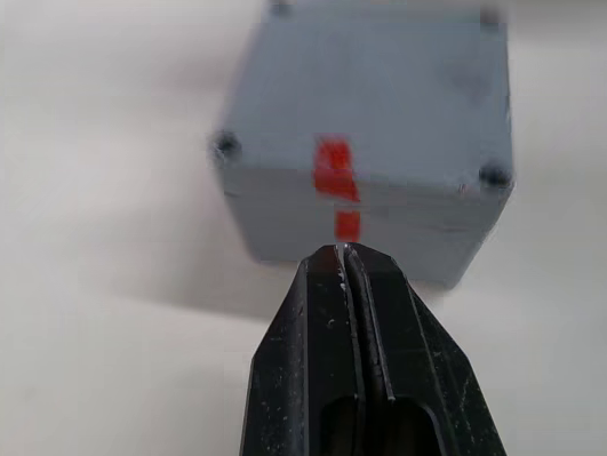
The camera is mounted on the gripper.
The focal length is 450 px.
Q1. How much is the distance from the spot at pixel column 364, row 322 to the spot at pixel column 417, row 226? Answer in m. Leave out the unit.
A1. 0.062

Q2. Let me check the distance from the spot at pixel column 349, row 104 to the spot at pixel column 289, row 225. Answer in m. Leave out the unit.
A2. 0.039

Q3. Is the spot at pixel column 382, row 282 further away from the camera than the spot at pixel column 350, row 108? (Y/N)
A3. N

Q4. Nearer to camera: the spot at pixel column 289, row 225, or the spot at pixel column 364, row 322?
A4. spot at pixel column 364, row 322

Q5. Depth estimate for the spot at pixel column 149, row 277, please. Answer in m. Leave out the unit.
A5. 0.161

